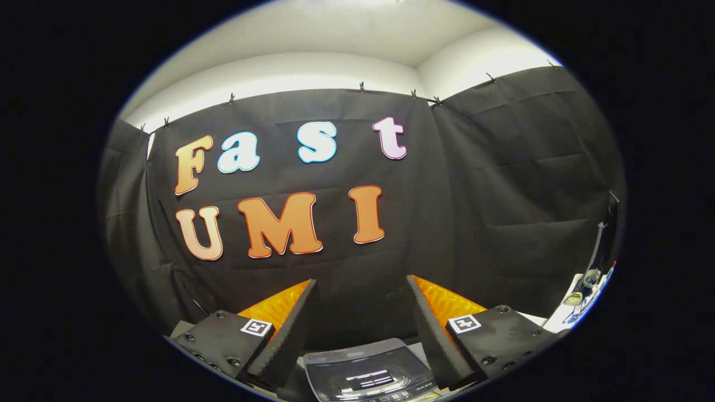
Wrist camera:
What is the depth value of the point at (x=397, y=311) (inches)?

37.4 inches

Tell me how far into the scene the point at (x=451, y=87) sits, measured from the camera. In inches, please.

45.0 inches

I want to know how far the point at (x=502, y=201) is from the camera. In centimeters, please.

81.8 centimeters

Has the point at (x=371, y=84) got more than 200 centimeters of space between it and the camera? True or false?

false

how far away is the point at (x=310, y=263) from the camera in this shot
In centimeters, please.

83.7 centimeters

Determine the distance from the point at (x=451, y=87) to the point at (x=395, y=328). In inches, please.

88.3 inches

